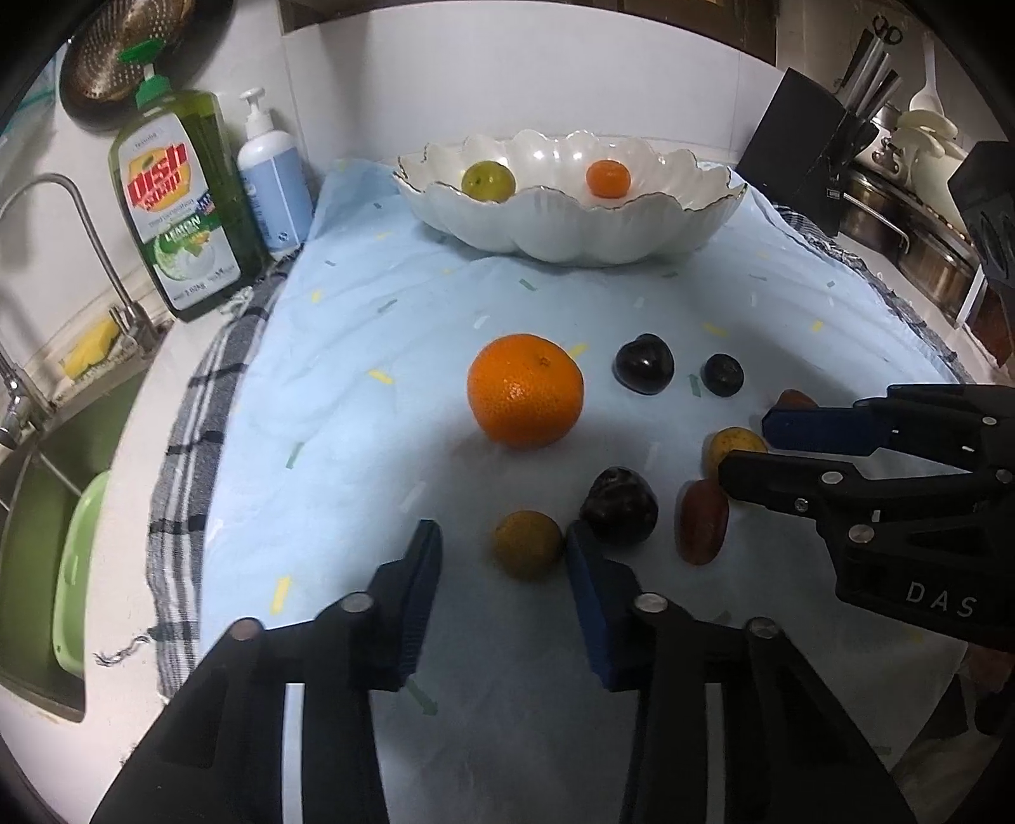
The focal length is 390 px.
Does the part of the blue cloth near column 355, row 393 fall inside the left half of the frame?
yes

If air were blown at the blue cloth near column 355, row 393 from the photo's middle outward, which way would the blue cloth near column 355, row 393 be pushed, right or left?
left

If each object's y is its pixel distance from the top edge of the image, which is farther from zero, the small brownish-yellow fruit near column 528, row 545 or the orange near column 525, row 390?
the small brownish-yellow fruit

